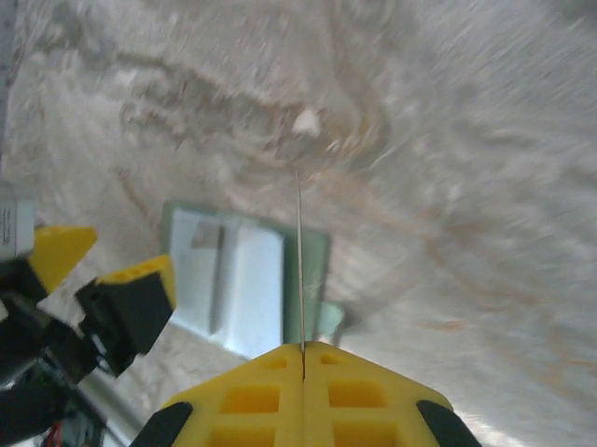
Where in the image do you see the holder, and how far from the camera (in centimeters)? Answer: (244, 279), 26 cm
